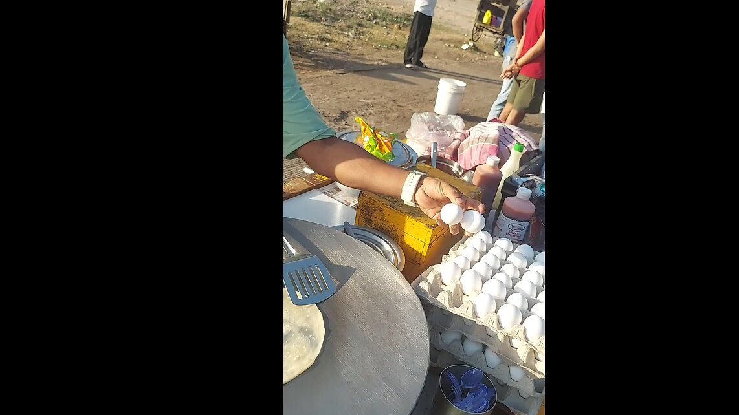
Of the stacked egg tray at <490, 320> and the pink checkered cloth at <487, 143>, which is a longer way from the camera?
The pink checkered cloth
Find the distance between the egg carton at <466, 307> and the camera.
About 34.4 inches
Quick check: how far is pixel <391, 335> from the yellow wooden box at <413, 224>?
About 12.7 inches
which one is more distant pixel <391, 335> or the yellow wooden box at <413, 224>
The yellow wooden box at <413, 224>
